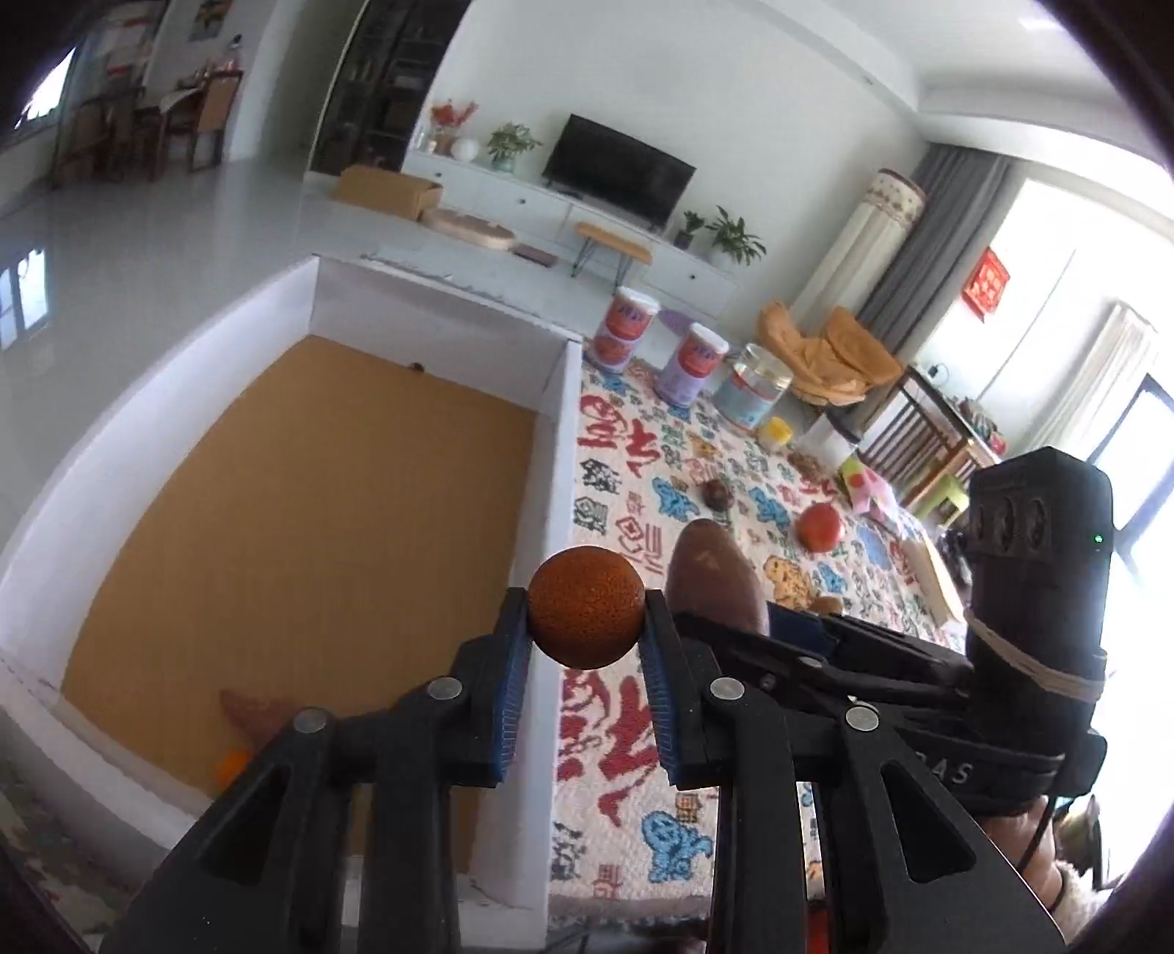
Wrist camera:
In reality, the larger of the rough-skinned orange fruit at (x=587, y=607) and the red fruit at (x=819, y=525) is the red fruit.
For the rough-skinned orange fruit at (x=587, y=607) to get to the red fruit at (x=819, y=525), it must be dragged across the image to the right.
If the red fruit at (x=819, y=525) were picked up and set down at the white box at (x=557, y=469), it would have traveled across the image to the left.
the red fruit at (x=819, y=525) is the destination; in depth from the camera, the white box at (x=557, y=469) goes farther
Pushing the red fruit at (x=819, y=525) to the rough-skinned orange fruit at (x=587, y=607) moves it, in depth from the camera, closer
